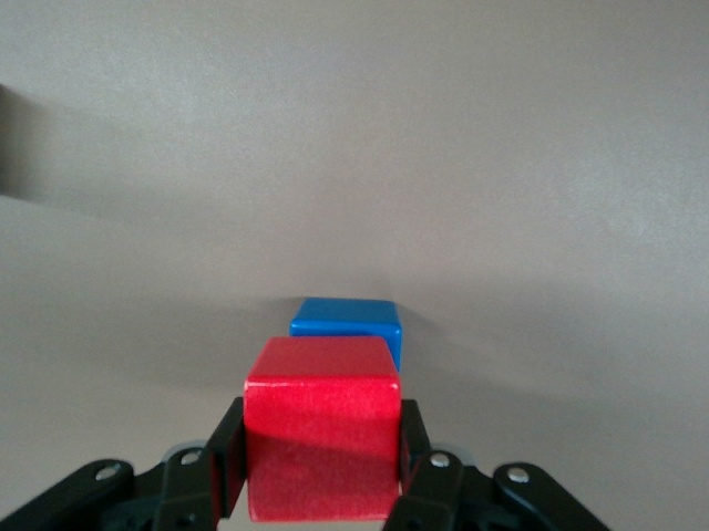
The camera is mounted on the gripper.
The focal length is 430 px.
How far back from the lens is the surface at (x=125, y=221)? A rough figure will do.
23 centimeters
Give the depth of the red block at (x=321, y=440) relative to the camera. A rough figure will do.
14 centimeters
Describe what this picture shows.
A black gripper holds a red block between its fingers, with a blue block just beyond it on a plain greyish surface.
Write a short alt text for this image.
Gripper holding a block near another block
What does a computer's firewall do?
It monitors network traffic and blocks connections that its rules don't allow.
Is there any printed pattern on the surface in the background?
No, it looks plain, with only soft shadows and a slight sheen.
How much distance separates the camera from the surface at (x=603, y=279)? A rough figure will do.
23 centimeters
